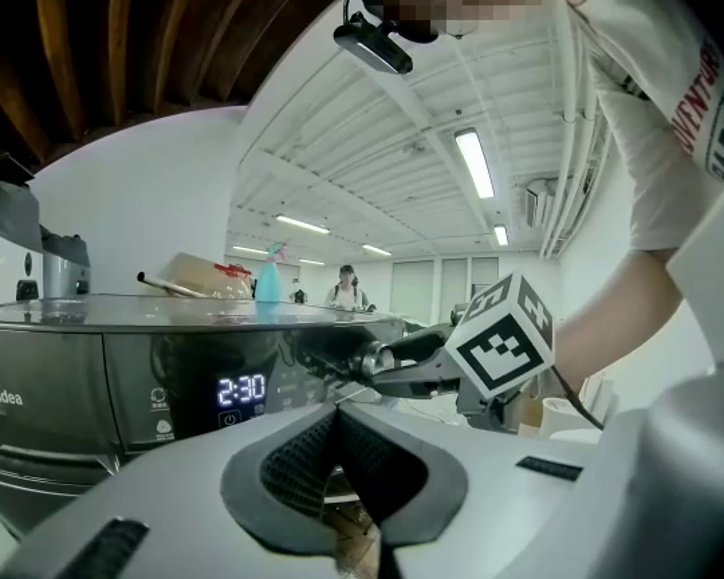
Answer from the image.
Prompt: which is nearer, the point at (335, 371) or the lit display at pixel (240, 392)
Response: the lit display at pixel (240, 392)

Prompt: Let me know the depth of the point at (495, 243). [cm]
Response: ~441.1 cm

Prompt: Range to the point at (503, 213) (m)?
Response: ~3.299 m

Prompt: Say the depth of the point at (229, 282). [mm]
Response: ~832 mm

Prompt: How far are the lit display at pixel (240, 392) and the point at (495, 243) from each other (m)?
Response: ~5.506 m

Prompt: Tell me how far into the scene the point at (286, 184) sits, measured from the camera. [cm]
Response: ~283.9 cm

